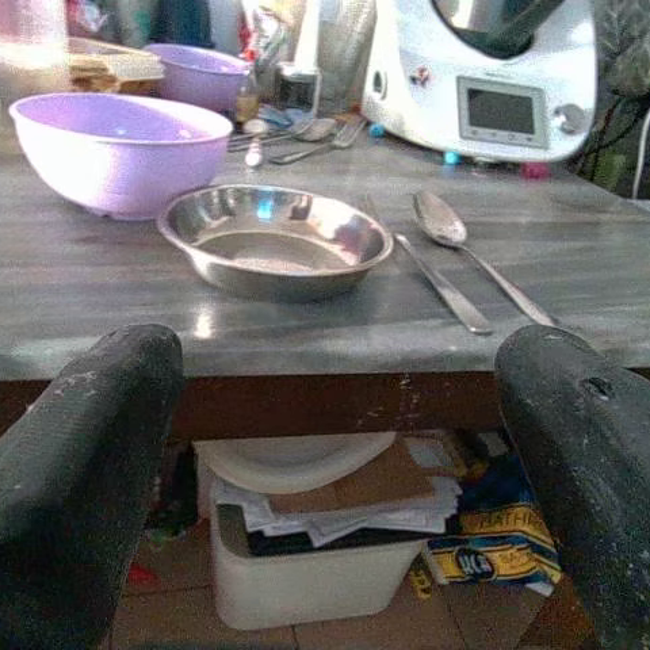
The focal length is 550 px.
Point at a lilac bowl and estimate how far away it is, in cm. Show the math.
Pixel: (117, 155)
Endpoints: (22, 147), (218, 166)
Size in the image = sqrt((218 - 22)**2 + (166 - 147)**2) = 197 px
Physical size ~ 12.0 cm
Depth = focal length * physical size / size in the image = 550 * 12.0 / 197 = 33.5 cm
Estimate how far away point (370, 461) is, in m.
0.823
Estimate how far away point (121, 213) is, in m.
0.358
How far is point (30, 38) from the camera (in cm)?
43.0
